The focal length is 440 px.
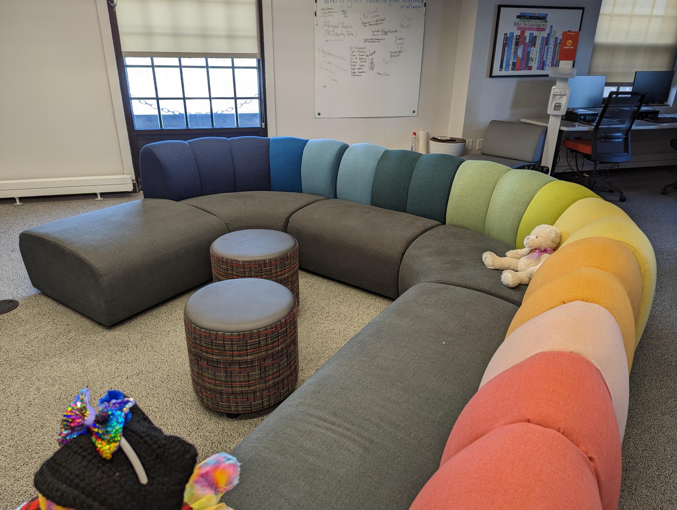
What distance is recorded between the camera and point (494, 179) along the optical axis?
254cm

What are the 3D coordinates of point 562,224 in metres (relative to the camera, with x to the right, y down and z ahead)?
(1.07, -0.14, 2.09)

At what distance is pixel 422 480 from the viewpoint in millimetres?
1030

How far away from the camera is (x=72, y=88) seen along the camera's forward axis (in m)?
4.00

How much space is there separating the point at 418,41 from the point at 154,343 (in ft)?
13.5

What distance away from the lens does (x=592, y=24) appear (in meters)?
5.07

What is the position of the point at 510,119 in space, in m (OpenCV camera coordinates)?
(2.00, -1.57, 5.09)

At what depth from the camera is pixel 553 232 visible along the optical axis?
2016 mm

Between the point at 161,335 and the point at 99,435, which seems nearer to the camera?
the point at 99,435

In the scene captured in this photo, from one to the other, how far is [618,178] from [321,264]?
459 cm

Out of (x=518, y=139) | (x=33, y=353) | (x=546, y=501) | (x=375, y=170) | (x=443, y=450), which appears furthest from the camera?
(x=518, y=139)

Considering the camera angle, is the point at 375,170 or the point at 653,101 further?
the point at 653,101

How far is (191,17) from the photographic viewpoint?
4.05m

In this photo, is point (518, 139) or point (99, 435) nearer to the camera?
point (99, 435)

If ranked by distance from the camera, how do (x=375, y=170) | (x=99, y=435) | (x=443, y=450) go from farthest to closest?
(x=375, y=170), (x=443, y=450), (x=99, y=435)

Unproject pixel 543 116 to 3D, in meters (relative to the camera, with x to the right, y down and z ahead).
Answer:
(2.45, -1.66, 5.24)

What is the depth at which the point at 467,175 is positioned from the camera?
264 centimetres

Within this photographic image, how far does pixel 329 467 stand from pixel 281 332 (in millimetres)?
648

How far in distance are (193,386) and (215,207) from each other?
1.41 metres

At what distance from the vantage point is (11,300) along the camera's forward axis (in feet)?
8.16

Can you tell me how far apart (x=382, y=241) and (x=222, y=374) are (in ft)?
3.95

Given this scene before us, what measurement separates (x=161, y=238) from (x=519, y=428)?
7.03 feet

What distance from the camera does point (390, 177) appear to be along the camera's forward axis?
2912 millimetres
